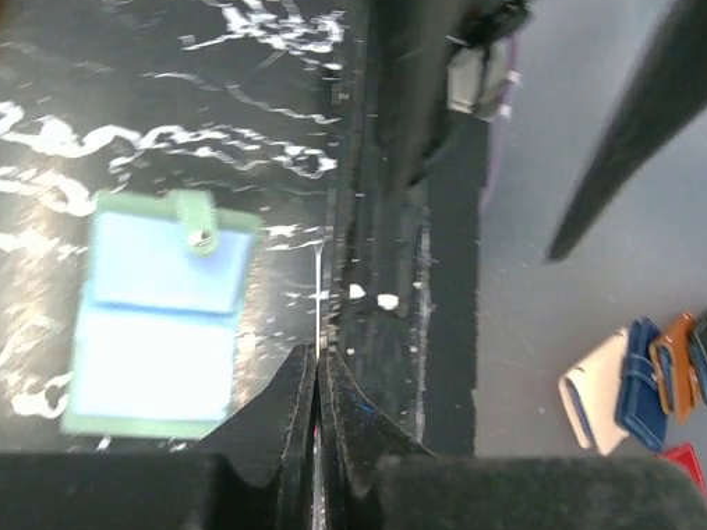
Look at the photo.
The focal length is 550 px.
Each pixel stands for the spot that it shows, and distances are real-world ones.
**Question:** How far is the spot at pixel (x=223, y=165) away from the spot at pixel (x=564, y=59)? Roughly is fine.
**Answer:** 38 cm

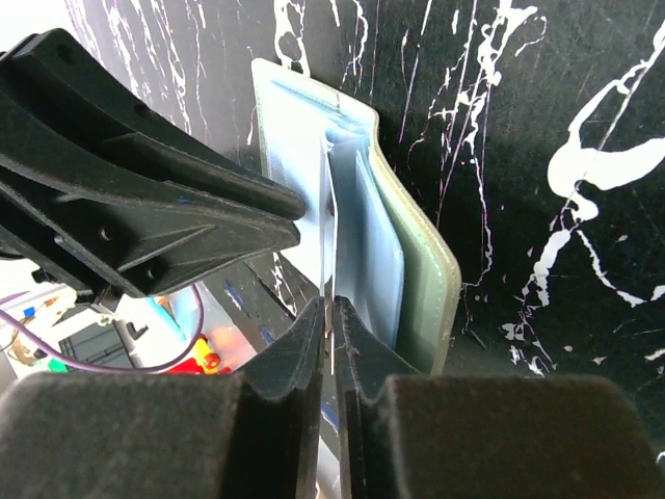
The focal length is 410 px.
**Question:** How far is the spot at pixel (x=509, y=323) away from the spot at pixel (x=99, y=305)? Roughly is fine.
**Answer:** 17 cm

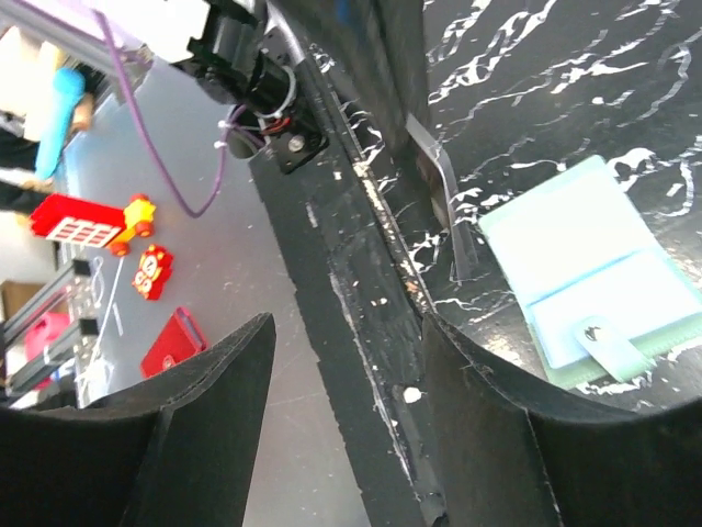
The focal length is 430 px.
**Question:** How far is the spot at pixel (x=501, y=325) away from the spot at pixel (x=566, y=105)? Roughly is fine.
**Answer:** 19 cm

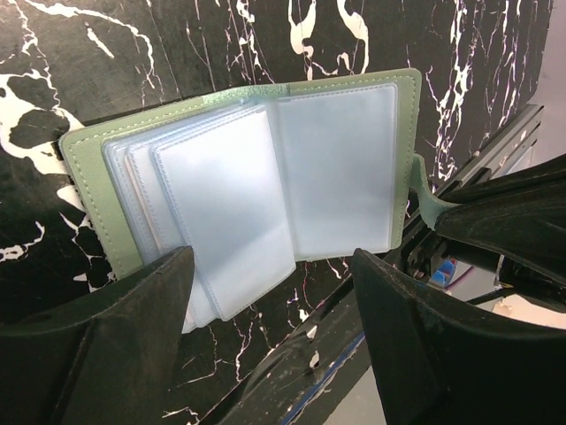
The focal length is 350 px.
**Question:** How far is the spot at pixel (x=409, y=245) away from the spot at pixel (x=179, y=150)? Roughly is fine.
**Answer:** 27 cm

